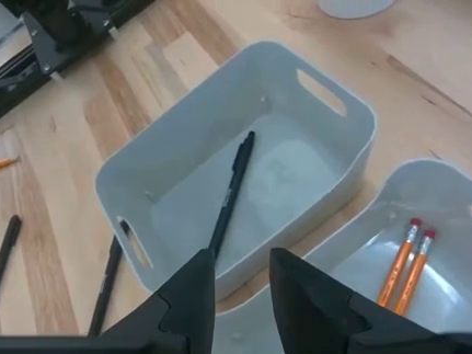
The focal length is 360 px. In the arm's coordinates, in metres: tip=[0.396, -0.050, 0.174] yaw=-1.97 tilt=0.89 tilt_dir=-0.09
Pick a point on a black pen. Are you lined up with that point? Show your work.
Black pen: at (240, 164)
Going straight down, the gripper lands at: (311, 331)
Gap right in the picture ≈ -0.046 m
Gap up in the picture ≈ 0.150 m
Picture right, in the arm's axes = (cos(yaw), sin(yaw)) = (cos(-1.97), sin(-1.97)) = (-0.389, -0.921)
Picture up, in the arm's axes = (-sin(yaw), cos(yaw)) = (0.921, -0.389)
Move = gap right · picture right + gap up · picture up = -0.046 · (-0.389, -0.921) + 0.150 · (0.921, -0.389) = (0.156, -0.016) m
Goal = tip + move = (0.396, -0.050) + (0.156, -0.016) = (0.552, -0.066) m
Length of the move = √(0.156² + (-0.016)²) = 0.157 m
Lined up (within 0.02 m)? 0.157 ≥ 0.02, so no
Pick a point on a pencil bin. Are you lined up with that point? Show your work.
Pencil bin: at (161, 181)
Going straight down, the gripper lands at: (311, 331)
Gap right in the picture ≈ -0.121 m
Gap up in the picture ≈ 0.141 m
Picture right, in the arm's axes = (cos(yaw), sin(yaw)) = (cos(-1.97), sin(-1.97)) = (-0.389, -0.921)
Picture up, in the arm's axes = (-sin(yaw), cos(yaw)) = (0.921, -0.389)
Move = gap right · picture right + gap up · picture up = -0.121 · (-0.389, -0.921) + 0.141 · (0.921, -0.389) = (0.177, 0.057) m
Goal = tip + move = (0.396, -0.050) + (0.177, 0.057) = (0.573, 0.007) m
Length of the move = √(0.177² + 0.057²) = 0.186 m
Lined up (within 0.02 m)? 0.186 ≥ 0.02, so no
